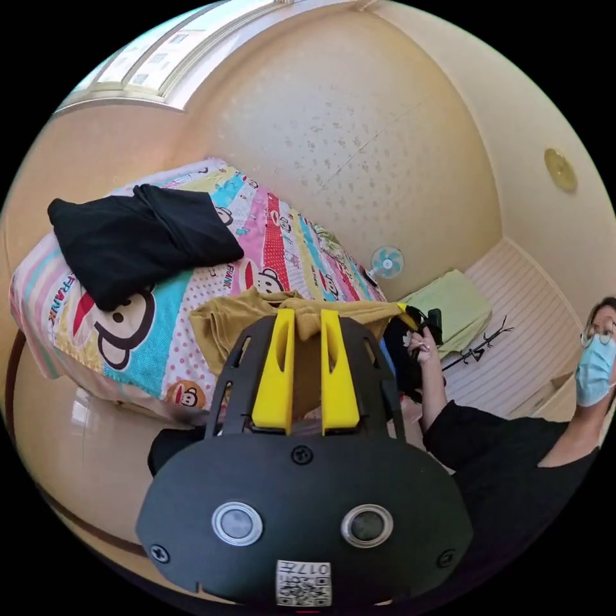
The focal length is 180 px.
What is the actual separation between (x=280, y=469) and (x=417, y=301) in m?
2.918

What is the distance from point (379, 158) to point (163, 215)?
1.904 meters

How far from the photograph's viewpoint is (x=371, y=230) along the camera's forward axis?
6.204 feet

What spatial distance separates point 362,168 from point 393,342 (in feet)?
5.413

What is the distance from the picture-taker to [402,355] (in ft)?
2.706

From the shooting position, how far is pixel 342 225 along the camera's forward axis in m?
1.836

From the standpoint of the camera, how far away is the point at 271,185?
1468mm

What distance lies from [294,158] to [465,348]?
3.164 m

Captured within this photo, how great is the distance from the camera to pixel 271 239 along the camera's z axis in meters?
0.913

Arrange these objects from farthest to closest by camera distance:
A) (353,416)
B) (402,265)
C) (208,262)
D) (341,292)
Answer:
(402,265), (341,292), (208,262), (353,416)

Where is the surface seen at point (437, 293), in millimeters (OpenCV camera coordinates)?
(1935, -296, 2320)

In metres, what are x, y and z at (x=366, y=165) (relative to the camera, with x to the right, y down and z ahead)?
(0.557, -1.446, 1.370)

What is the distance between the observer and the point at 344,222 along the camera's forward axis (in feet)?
5.930

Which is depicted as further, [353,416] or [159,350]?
[159,350]

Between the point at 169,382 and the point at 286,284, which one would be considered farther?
the point at 286,284

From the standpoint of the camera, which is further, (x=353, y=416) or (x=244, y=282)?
(x=244, y=282)

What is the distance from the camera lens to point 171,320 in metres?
0.318

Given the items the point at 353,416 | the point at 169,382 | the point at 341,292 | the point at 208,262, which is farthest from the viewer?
the point at 341,292

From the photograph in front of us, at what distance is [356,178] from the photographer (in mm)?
1473

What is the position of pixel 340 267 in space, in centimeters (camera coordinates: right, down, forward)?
(27.3, -39.5, 154.2)

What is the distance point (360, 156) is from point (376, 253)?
1069 mm

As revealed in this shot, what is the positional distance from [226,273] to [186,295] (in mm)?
186

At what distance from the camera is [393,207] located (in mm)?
1690
